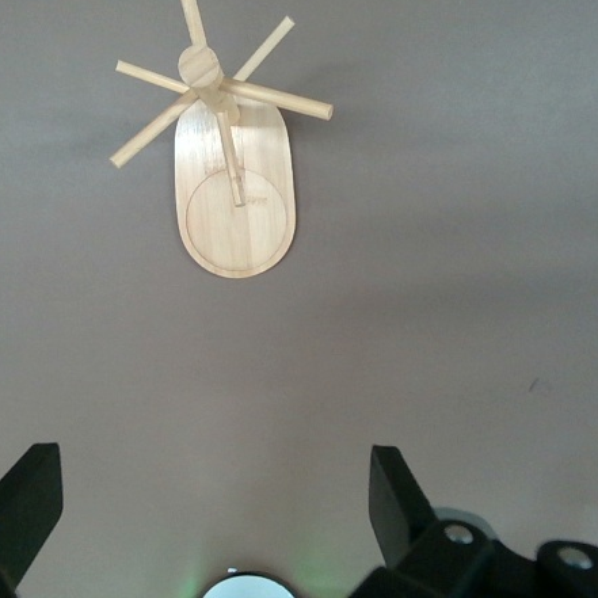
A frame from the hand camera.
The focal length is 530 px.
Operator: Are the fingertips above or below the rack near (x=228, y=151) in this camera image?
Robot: Below.
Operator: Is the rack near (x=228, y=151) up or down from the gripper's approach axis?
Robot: Up.
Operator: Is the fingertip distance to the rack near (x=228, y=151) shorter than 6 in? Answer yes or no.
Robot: No.
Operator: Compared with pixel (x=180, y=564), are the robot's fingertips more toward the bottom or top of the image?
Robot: Top.
